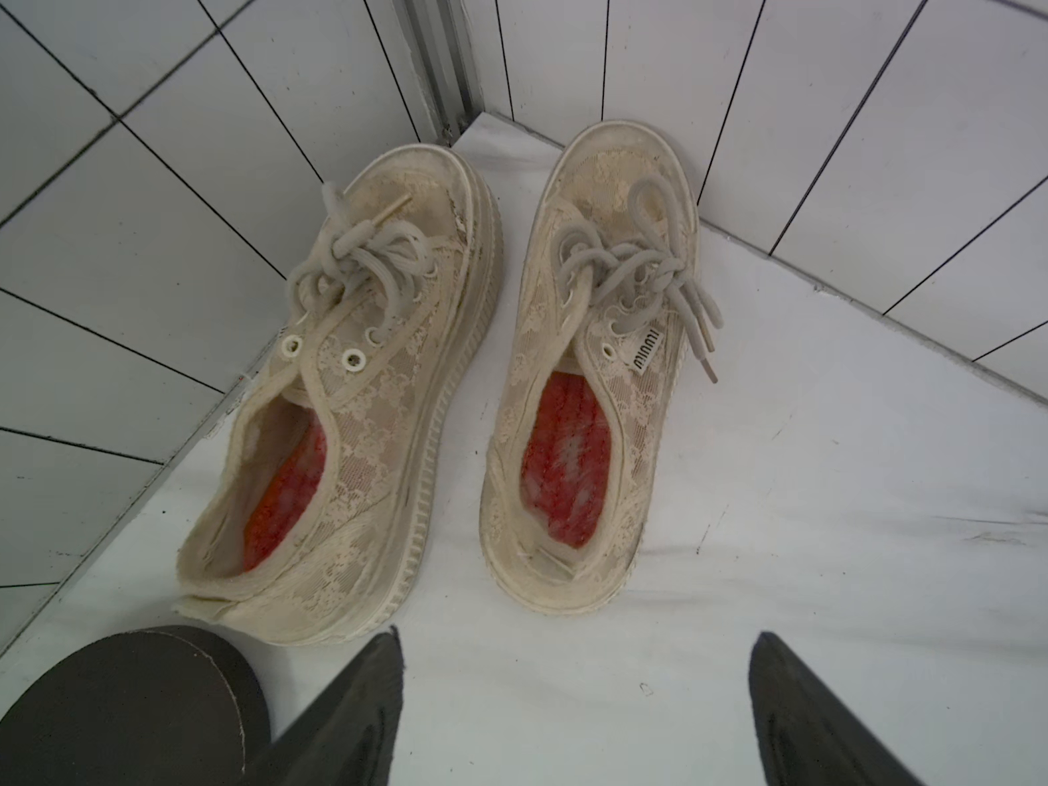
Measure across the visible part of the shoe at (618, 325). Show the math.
Real span ≈ 23.5 cm
Endpoints: (561, 613), (657, 135)
Span in pixels = √((657 − 561)² + (613 − 135)²) = 488 px
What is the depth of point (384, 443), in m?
0.18
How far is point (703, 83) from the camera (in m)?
0.25
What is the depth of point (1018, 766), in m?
0.20
